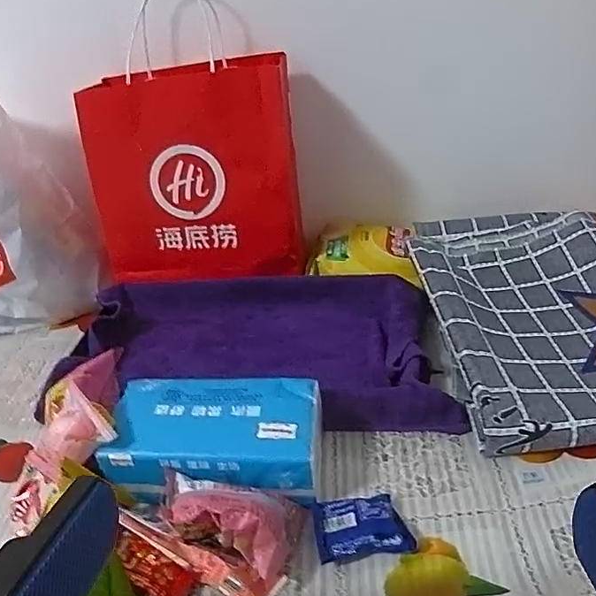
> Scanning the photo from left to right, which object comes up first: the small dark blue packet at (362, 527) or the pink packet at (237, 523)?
the pink packet
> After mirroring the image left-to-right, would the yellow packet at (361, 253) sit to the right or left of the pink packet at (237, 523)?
left
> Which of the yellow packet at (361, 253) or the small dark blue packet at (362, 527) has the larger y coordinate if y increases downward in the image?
the small dark blue packet
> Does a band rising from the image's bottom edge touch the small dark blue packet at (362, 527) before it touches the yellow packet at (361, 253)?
yes
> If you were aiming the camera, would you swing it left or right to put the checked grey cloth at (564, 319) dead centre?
right
